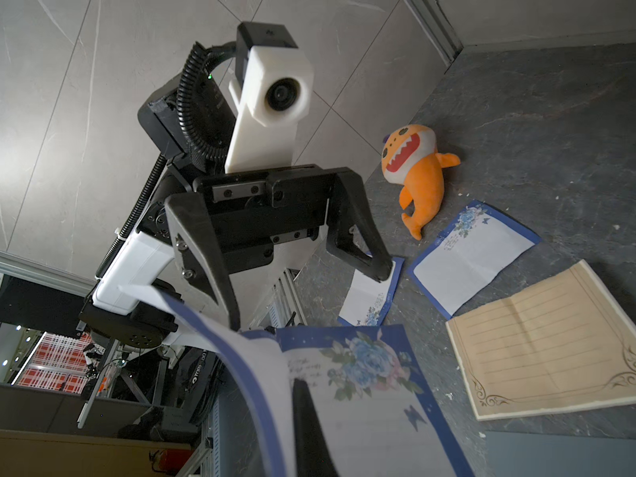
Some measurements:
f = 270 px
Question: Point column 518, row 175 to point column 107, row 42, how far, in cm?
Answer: 76.9 cm

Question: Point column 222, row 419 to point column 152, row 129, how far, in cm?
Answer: 80.8 cm

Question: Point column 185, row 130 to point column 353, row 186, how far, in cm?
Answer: 13.5 cm

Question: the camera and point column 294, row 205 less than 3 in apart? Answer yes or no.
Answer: no

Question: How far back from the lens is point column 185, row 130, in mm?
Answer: 201 mm

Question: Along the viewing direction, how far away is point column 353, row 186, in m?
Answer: 0.197 m

